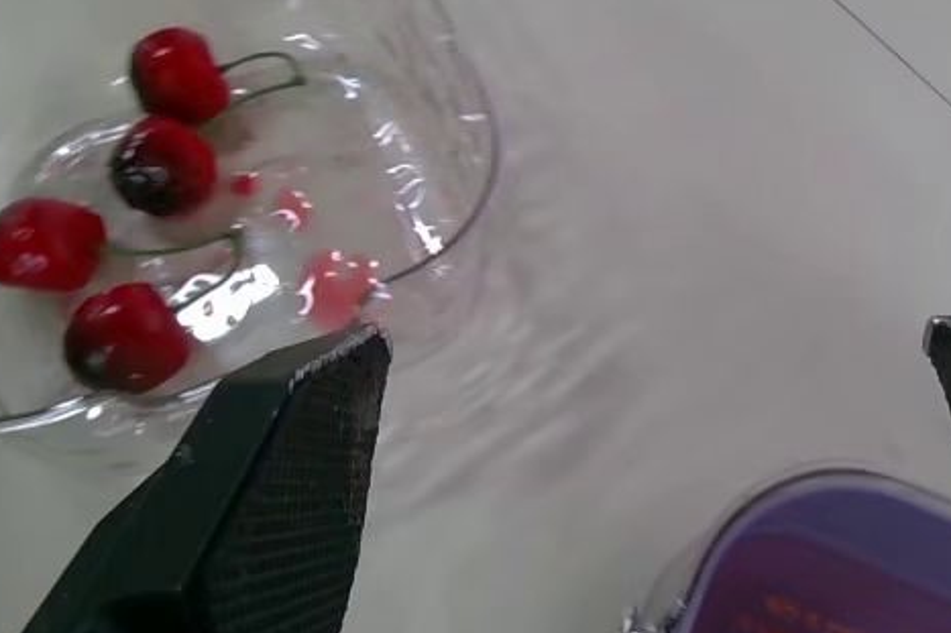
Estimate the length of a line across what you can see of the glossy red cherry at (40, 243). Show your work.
Real size ≈ 2.7 cm
Opposite edges: (40, 198), (40, 288)
Size in pixels = 288 - 198 = 90 px
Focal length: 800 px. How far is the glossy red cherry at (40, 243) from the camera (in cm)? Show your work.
Distance from the camera = focal length × real size / size in pixels = 800 × 2.7 / 90 = 24.0 cm
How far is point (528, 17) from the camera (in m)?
0.31
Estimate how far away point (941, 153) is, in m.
0.31
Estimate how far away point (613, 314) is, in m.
0.26
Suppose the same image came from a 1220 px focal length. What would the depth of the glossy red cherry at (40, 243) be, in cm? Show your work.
Distance from the camera = focal length × real size / size in pixels = 1220 × 2.7 / 90 = 36.6 cm
